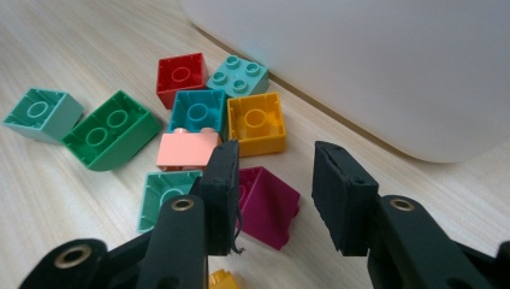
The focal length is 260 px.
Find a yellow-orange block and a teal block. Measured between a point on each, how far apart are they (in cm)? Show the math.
Yellow-orange block: at (255, 117), depth ≈ 15.9 cm
Teal block: at (43, 117), depth ≈ 17.4 cm
Offset across the image ≈ 14.2 cm
Depth offset = 17.4 − 15.9 = 1.5 cm
Straight-line distance = √(offset across the image² + depth offset²) = √(14.2² + 1.5²) = 14.3 cm
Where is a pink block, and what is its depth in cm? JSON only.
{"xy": [187, 147], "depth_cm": 13.8}
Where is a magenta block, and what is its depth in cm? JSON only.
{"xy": [270, 199], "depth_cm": 11.0}
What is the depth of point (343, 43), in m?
0.12
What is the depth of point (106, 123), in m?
0.17
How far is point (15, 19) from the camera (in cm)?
26.4
